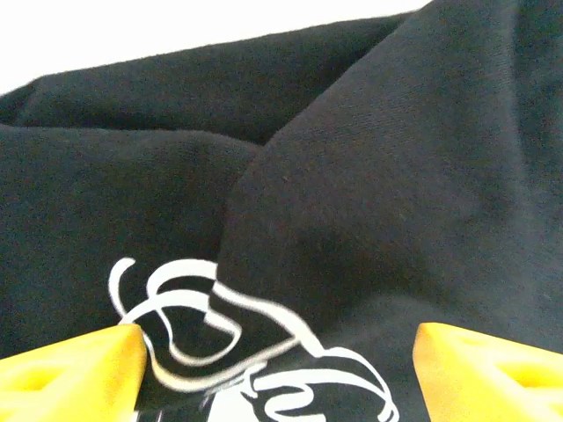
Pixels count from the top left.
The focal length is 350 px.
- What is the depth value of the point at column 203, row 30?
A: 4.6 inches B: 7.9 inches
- A
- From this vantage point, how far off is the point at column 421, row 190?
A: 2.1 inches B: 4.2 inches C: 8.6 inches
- B
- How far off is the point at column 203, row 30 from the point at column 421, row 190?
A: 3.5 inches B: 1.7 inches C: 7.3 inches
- A
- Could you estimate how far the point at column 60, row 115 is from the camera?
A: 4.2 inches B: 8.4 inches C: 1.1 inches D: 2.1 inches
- A
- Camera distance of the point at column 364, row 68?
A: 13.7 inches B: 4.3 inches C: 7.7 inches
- B
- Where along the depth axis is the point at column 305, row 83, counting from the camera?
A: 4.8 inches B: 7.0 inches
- A
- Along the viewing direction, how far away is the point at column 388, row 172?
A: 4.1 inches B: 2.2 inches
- A
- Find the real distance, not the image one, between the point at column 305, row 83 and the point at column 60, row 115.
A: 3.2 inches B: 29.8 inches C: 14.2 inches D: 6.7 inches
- A
